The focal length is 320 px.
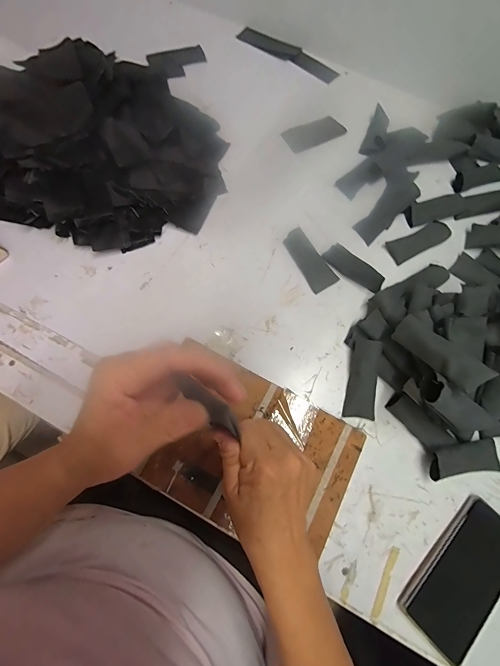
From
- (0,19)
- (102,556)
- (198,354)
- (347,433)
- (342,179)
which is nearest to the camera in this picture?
(198,354)

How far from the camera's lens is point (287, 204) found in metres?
0.55

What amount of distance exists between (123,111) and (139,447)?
50.1 centimetres

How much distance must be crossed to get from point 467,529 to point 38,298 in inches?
25.11

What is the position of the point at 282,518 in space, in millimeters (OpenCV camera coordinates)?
(24, 135, 231)

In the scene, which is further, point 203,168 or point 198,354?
point 203,168

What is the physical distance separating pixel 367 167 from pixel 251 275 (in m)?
0.31

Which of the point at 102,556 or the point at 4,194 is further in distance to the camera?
the point at 4,194

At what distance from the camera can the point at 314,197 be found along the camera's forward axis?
1.820ft

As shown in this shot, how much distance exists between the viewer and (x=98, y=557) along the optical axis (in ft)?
1.07

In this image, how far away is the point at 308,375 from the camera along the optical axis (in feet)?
1.45

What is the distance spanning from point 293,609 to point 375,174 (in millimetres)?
621

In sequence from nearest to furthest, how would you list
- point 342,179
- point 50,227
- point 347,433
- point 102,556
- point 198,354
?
point 198,354 → point 102,556 → point 347,433 → point 50,227 → point 342,179

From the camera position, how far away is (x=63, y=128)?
0.45 metres

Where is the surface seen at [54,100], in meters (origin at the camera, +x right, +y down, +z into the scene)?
(-0.282, -0.335, 0.456)

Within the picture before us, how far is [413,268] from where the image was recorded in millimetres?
508

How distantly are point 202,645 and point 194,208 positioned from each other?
0.55 m

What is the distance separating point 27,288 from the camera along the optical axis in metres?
0.47

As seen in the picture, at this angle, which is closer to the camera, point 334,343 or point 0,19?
point 334,343

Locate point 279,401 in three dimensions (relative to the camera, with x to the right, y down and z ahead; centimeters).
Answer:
(3.9, 9.0, 41.7)

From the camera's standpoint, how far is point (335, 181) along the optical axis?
1.856ft

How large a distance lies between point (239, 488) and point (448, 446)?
302 mm

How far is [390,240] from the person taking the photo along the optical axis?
0.52 meters
